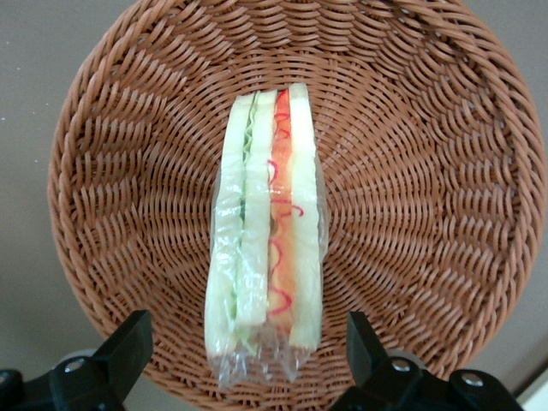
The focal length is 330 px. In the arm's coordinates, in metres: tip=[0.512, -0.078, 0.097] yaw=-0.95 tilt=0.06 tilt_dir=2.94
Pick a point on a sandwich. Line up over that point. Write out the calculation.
Sandwich: pixel (264, 241)
Spot straight below the gripper: (251, 316)
Error right in the image ≈ 0.007 m
Error up in the image ≈ 0.043 m
Image right, in the arm's axes = (cos(yaw), sin(yaw)) = (cos(-0.95), sin(-0.95)) = (0.582, -0.813)
Image up, in the arm's axes = (-sin(yaw), cos(yaw)) = (0.813, 0.582)
Move = error right * image right + error up * image up = 0.007 * (0.582, -0.813) + 0.043 * (0.813, 0.582) = (0.039, 0.019) m
New position = tip + move = (0.512, -0.078) + (0.039, 0.019) = (0.551, -0.059) m
Length of the move = sqrt(0.039^2 + 0.019^2) = 0.043 m
Lined up to begin with (within 0.02 m)? 0.043 >= 0.02, so no
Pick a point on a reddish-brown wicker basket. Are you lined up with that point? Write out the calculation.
Reddish-brown wicker basket: pixel (411, 171)
Spot straight below the gripper: (251, 316)
Error right in the image ≈ 0.103 m
Error up in the image ≈ 0.063 m
Image right, in the arm's axes = (cos(yaw), sin(yaw)) = (cos(-0.95), sin(-0.95)) = (0.582, -0.813)
Image up, in the arm's axes = (-sin(yaw), cos(yaw)) = (0.813, 0.582)
Move = error right * image right + error up * image up = 0.103 * (0.582, -0.813) + 0.063 * (0.813, 0.582) = (0.111, -0.047) m
New position = tip + move = (0.512, -0.078) + (0.111, -0.047) = (0.623, -0.125) m
Length of the move = sqrt(0.111^2 + (-0.047)^2) = 0.121 m
Lined up (within 0.02 m)? 0.121 >= 0.02, so no
